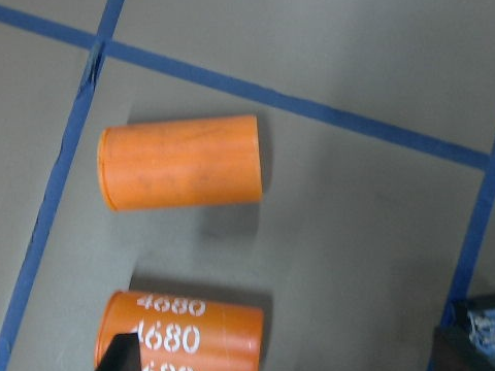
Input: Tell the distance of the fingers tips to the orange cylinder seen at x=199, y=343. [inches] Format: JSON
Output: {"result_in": 3.7}
